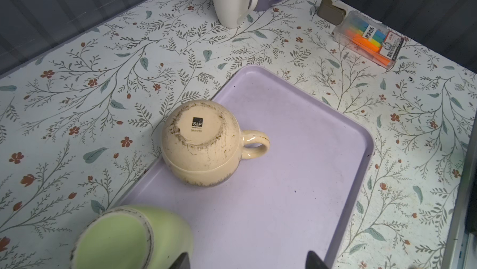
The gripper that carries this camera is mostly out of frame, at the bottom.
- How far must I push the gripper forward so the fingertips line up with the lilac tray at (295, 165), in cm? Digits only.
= 18.8
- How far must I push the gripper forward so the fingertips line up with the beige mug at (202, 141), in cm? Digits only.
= 11.4
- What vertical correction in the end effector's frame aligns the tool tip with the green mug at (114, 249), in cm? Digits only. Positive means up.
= -2.9
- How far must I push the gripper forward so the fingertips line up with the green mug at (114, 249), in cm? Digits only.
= 3.2
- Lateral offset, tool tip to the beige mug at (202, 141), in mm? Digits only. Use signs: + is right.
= -45
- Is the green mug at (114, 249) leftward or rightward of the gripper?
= left
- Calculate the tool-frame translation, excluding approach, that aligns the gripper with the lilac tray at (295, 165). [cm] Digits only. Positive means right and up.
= (8.0, -4.8)
